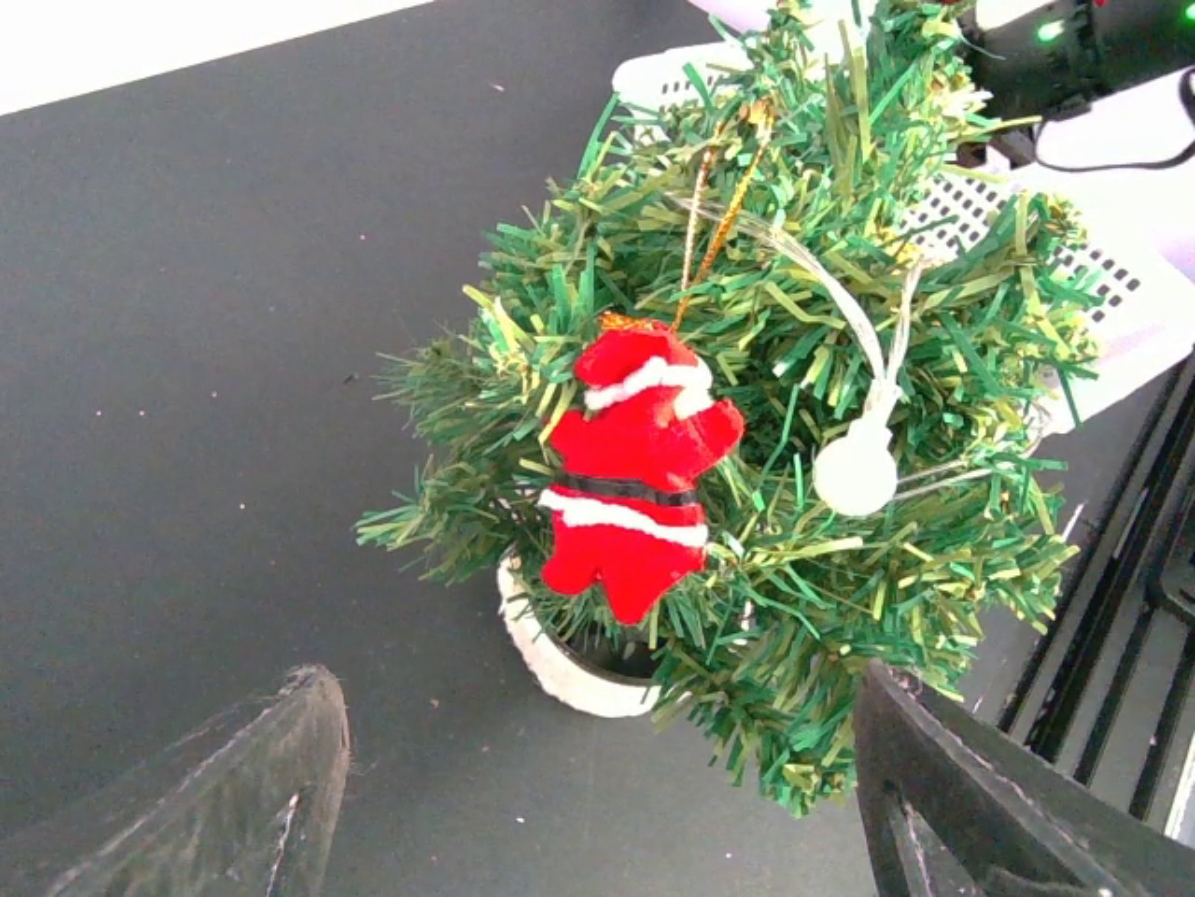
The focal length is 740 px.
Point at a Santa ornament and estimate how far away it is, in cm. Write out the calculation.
Position in the image: (648, 430)
Opposite edges: (602, 586), (675, 333)
Size in pixels = √((675 - 602)² + (586 - 333)²) = 263 px
Real size ≈ 5.1 cm
Depth = focal length · real size / size in pixels = 740 · 5.1 / 263 = 14.3 cm
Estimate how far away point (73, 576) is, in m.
0.33
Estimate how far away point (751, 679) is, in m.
0.20
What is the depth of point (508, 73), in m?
0.64
